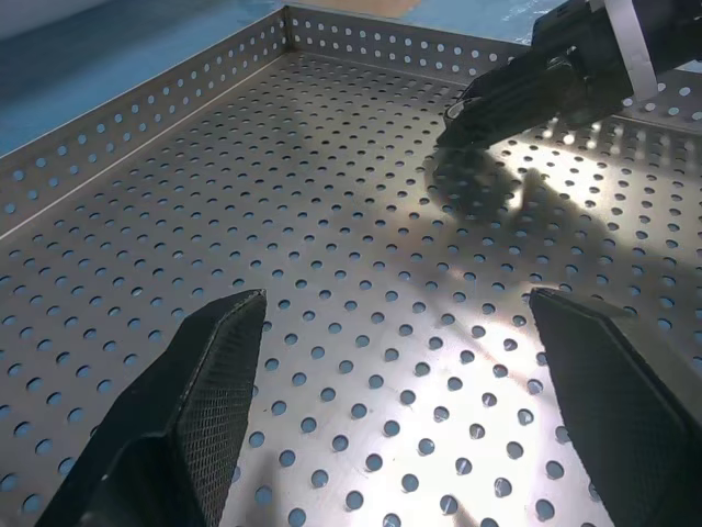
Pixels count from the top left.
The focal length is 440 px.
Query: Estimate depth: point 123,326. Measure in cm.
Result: Roughly 21.9 centimeters.
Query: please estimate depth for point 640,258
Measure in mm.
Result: Roughly 228 millimeters.
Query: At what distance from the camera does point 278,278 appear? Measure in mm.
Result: Roughly 235 millimeters.
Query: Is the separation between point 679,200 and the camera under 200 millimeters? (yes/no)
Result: No.
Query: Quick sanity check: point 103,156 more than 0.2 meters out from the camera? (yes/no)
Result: Yes.
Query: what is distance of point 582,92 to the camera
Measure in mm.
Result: Roughly 229 millimeters.
